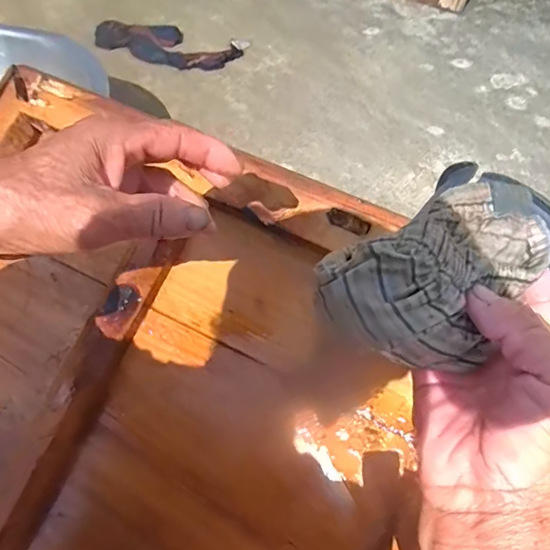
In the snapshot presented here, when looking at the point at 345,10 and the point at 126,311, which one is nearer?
the point at 126,311

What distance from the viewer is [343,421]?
1.202 feet

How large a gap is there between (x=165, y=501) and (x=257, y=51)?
885 millimetres

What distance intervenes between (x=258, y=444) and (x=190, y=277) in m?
0.16

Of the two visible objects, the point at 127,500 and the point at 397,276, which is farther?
the point at 127,500

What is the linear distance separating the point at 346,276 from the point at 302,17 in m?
1.12

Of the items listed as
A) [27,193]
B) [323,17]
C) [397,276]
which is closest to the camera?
[397,276]

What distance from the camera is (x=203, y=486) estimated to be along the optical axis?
15.46 inches

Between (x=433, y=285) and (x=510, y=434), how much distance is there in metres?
0.07

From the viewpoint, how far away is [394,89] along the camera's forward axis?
0.92 meters

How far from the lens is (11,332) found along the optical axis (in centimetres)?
44.7

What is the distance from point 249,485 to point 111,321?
185mm

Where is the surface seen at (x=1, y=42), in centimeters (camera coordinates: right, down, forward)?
(-42.5, -36.0, 74.3)

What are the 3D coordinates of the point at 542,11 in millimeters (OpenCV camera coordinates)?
(660, -646, 1147)

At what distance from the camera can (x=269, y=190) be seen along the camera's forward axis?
0.40 meters

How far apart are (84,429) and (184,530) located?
0.13m

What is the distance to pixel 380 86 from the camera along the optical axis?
0.93 metres

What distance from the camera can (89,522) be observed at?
40.0cm

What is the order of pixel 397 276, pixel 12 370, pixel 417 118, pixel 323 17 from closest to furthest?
1. pixel 397 276
2. pixel 12 370
3. pixel 417 118
4. pixel 323 17

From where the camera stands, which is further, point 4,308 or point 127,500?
point 4,308

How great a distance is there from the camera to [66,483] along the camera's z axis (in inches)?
15.94

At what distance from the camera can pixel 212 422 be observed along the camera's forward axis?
0.40 meters

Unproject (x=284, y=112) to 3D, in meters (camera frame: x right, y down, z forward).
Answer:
(0.018, -0.301, 0.866)
